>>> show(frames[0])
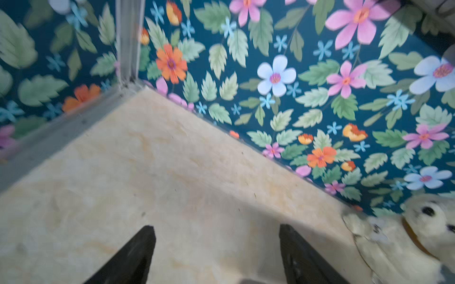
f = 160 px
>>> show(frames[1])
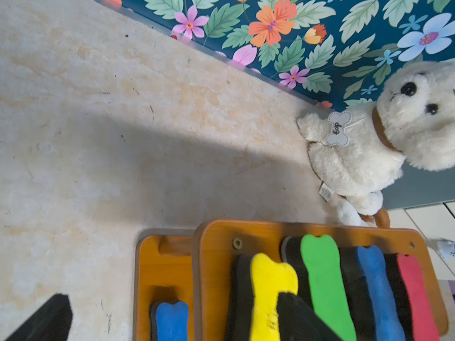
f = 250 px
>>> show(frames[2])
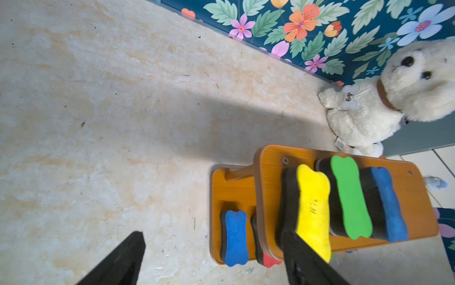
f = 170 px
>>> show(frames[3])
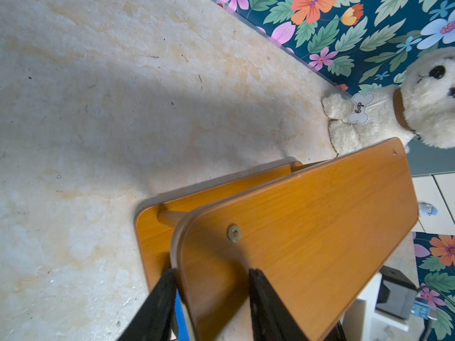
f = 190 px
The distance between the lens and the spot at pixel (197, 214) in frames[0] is 11.4 inches.
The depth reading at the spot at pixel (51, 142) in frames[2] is 8.0 inches.
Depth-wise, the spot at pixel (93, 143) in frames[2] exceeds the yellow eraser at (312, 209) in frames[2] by 3.2 inches.
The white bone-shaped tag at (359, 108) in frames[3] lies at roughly 15.4 inches from the camera.
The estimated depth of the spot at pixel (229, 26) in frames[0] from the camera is 12.8 inches.
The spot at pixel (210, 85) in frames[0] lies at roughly 16.2 inches from the camera.
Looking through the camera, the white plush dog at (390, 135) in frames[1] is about 16.3 inches away.
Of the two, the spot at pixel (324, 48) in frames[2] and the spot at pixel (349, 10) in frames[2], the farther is the spot at pixel (324, 48) in frames[2].
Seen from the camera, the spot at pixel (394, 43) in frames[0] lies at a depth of 11.5 inches.
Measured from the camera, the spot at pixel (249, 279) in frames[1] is 6.1 inches away.
